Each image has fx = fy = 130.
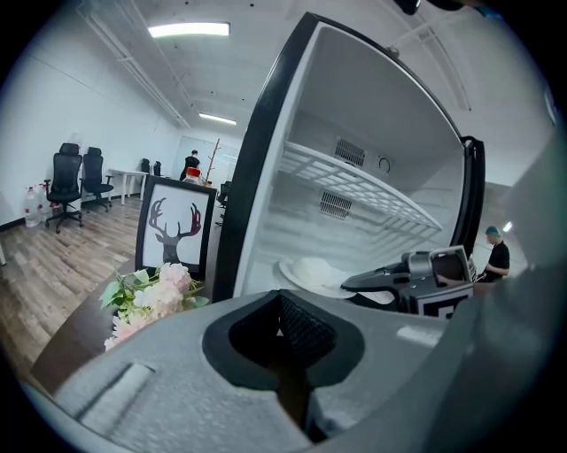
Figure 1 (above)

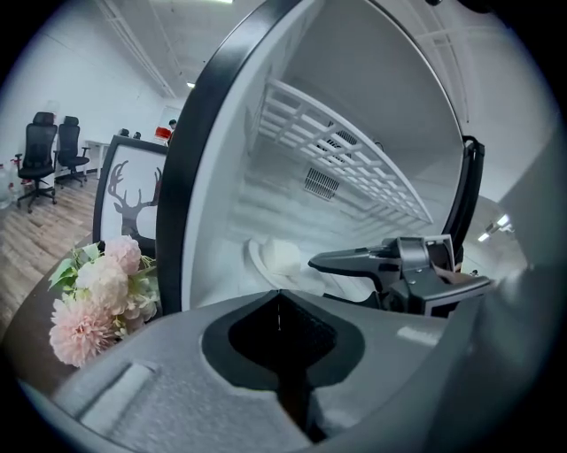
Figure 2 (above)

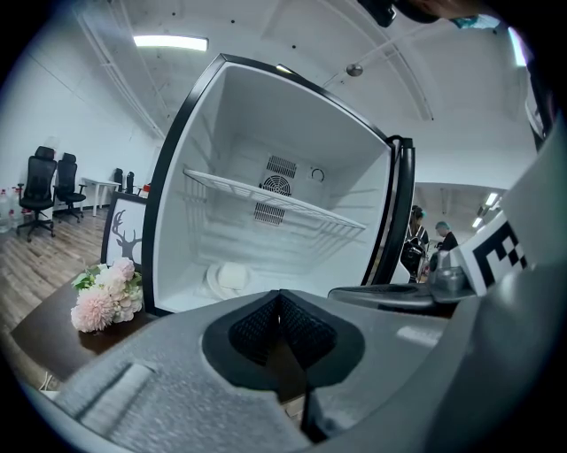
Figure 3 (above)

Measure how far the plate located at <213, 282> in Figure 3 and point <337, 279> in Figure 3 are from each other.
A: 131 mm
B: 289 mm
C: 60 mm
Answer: B
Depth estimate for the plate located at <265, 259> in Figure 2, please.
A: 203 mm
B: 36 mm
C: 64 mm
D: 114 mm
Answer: A
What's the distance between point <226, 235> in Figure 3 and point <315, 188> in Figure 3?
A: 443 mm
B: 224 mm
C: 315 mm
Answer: C
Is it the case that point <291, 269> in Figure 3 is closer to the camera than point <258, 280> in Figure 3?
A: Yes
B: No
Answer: B
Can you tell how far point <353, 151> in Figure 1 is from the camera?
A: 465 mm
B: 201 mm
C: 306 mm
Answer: C
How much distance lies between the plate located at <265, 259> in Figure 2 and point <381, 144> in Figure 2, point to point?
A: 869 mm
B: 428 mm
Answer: B
